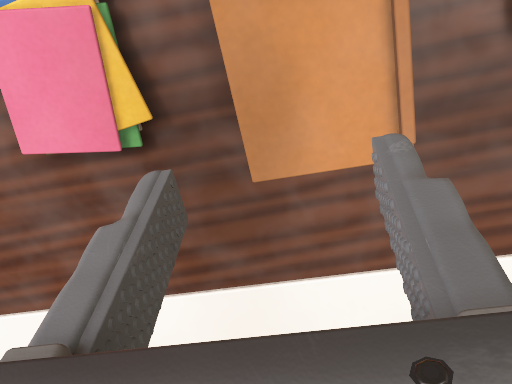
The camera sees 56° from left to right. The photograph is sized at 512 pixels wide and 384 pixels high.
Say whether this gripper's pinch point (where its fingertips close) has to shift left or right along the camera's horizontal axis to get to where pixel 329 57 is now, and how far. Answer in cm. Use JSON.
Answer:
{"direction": "right", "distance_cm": 3.4}

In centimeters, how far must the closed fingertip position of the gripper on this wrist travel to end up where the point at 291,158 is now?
14.7

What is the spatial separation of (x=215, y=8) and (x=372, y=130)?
112mm

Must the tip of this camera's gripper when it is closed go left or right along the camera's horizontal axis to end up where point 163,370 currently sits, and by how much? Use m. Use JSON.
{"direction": "left", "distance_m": 0.018}

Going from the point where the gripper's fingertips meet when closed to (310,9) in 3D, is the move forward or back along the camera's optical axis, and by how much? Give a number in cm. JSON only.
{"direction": "forward", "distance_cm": 10.1}

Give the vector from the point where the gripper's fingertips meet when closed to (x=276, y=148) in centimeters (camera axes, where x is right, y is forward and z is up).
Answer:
(0.7, 14.2, 2.3)

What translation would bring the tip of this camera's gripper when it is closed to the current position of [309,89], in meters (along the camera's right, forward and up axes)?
(0.024, 0.122, 0.054)

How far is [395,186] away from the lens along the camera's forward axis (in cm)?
11.7

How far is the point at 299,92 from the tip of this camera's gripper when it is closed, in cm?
13.6

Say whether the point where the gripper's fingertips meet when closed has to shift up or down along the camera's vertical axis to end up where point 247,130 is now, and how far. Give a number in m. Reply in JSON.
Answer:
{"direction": "up", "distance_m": 0.033}

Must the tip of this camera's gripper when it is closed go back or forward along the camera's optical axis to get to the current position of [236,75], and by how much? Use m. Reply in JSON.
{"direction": "forward", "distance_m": 0.121}

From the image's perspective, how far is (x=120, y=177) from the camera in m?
0.455

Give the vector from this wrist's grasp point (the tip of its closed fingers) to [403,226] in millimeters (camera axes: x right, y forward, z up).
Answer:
(25, -49, -11)

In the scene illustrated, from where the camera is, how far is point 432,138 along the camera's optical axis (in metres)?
0.418

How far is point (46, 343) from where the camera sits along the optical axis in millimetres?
93

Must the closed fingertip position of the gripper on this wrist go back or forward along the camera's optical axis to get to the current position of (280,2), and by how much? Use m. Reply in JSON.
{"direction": "forward", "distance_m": 0.100}

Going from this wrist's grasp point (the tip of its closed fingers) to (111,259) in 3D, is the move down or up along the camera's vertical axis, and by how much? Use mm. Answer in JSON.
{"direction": "down", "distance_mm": 19}

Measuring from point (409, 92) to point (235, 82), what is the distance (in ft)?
0.315

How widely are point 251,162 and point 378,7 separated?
11.3cm

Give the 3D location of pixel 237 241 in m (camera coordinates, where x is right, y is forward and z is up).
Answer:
(-0.018, 0.485, -0.049)
